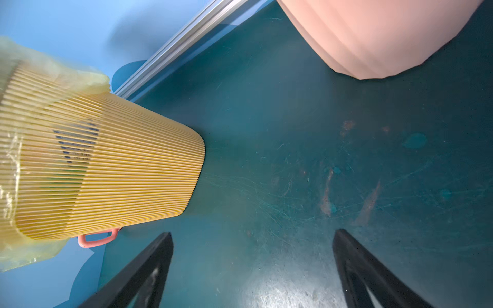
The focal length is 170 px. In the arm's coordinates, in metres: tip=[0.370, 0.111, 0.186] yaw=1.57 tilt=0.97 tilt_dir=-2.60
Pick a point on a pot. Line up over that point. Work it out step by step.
Pot: pixel (373, 39)
Where the gripper would land: (325, 217)
Offset right in the picture: about 0.082 m
Offset up in the picture: about 0.141 m
Picture right, in the arm's axes = (cos(yaw), sin(yaw)) = (cos(1.57), sin(1.57)) = (0.001, 1.000)
Picture up, in the arm's axes = (-sin(yaw), cos(yaw)) = (-1.000, 0.001)
Move = offset right * picture right + offset up * picture up = 0.082 * (0.001, 1.000) + 0.141 * (-1.000, 0.001) = (-0.141, 0.082) m
Target = tip + move = (0.370, 0.111) + (-0.141, 0.082) = (0.229, 0.193) m
Length of the move = sqrt((-0.141)^2 + 0.082^2) = 0.163 m
Lined up to begin with (within 0.02 m)? 0.163 >= 0.02, so no
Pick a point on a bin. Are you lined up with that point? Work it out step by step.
Bin: pixel (120, 165)
Where the gripper would land: (325, 217)
Offset right in the picture: about -0.249 m
Offset up in the picture: about 0.070 m
Picture right, in the arm's axes = (cos(yaw), sin(yaw)) = (cos(1.57), sin(1.57)) = (0.001, 1.000)
Picture up, in the arm's axes = (-sin(yaw), cos(yaw)) = (-1.000, 0.001)
Move = offset right * picture right + offset up * picture up = -0.249 * (0.001, 1.000) + 0.070 * (-1.000, 0.001) = (-0.070, -0.249) m
Target = tip + move = (0.370, 0.111) + (-0.070, -0.249) = (0.300, -0.138) m
Length of the move = sqrt((-0.070)^2 + (-0.249)^2) = 0.259 m
Lined up (within 0.02 m)? 0.259 >= 0.02, so no
